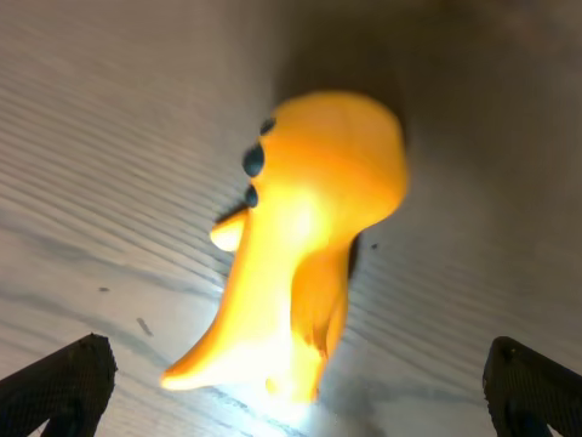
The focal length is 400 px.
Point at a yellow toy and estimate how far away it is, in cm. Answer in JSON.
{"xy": [326, 169], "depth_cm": 14.7}
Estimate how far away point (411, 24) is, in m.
0.19
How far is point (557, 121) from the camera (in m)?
0.19
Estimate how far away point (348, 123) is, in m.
0.15
